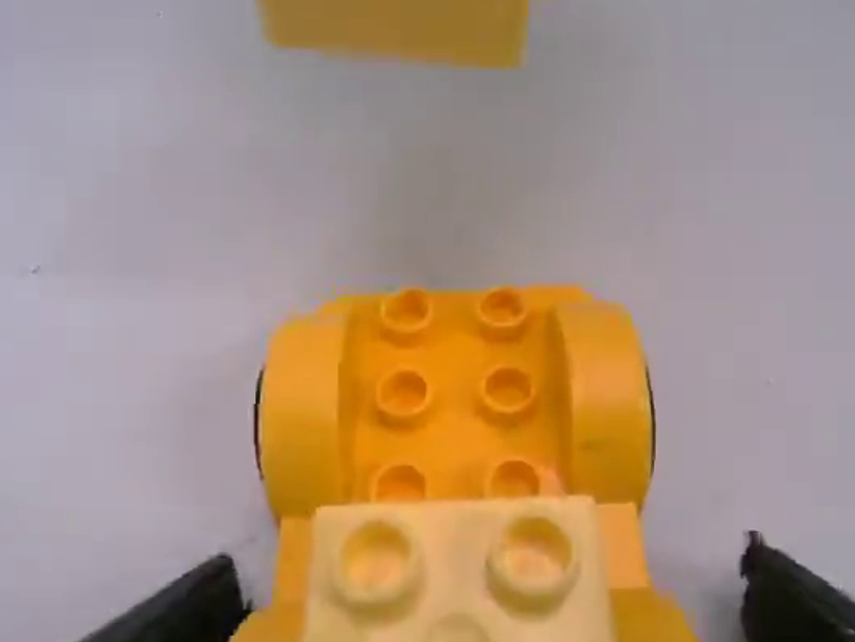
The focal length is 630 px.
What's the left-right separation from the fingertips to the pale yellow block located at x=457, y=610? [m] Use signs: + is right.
-0.004
